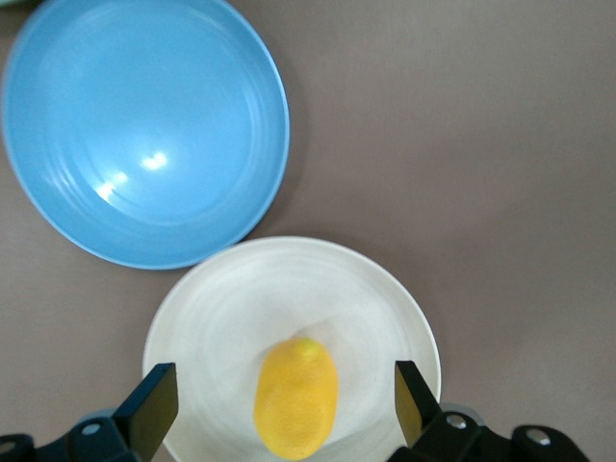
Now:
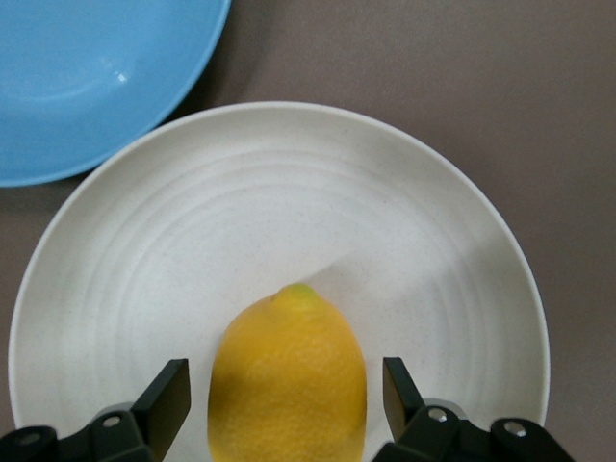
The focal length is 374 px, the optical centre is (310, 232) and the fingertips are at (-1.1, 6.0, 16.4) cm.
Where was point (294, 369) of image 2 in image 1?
[301, 385]
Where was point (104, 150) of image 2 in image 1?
[208, 251]
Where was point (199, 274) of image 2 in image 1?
[248, 319]
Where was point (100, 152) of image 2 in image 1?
[205, 252]
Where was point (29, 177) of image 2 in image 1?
[165, 264]
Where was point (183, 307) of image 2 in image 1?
[237, 336]
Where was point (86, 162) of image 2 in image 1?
[196, 258]
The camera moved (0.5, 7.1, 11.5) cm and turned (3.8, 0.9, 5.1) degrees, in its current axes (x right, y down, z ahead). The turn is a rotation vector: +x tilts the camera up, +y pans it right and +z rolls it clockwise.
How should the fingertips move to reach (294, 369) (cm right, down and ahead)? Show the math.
Match in image 1: (301, 385)
Lens distortion: small
With the camera's turn undone = (301, 385) rotated by (-3.8, -0.9, -5.1) degrees = (310, 415)
Shift in y = 415 − 369 = 46 px
Pixels from centre = 415 − 232 = 183 px
Depth = (focal length × move down − pixels from centre × move ahead) ÷ shift = (374 × 7.1 − 183 × 11.5) ÷ 46 = (2655.4 − 2104.5) ÷ 46 = 550.9 ÷ 46 = 12.0 cm
Right of the camera = (x − centre x) × depth ÷ focal length = (294 − 310) × 12.0 ÷ 374 = -0.5 cm
Down from the camera = (y − centre y) × depth ÷ focal length = (369 − 232) × 12.0 ÷ 374 = 4.4 cm
Offset = (right, down, depth) − fingertips = (-0.5, 4.4, 12.0) − (-1.1, 6.0, 16.4) = (0.6, -1.6, -4.4) cm
Between the fingers? no
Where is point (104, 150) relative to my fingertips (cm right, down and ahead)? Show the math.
Match in image 1: (208, 251)
Lens distortion: small
With the camera's turn undone = (208, 251) rotated by (-3.8, -0.9, -5.1) degrees = (204, 285)
Shift in y = 285 − 150 = 135 px
Pixels from centre = 285 − 232 = 53 px
Depth = (focal length × move down − pixels from centre × move ahead) ÷ shift = (374 × 7.1 − 53 × 11.5) ÷ 135 = (2655.4 − 609.5) ÷ 135 = 2045.9 ÷ 135 = 15.2 cm
Right of the camera = (x − centre x) × depth ÷ focal length = (104 − 310) × 15.2 ÷ 374 = -8.4 cm
Down from the camera = (y − centre y) × depth ÷ focal length = (150 − 232) × 15.2 ÷ 374 = -3.3 cm
Offset = (right, down, depth) − fingertips = (-8.4, -3.3, 15.2) − (-1.1, 6.0, 16.4) = (-7.3, -9.3, -1.2) cm
Between the fingers? no
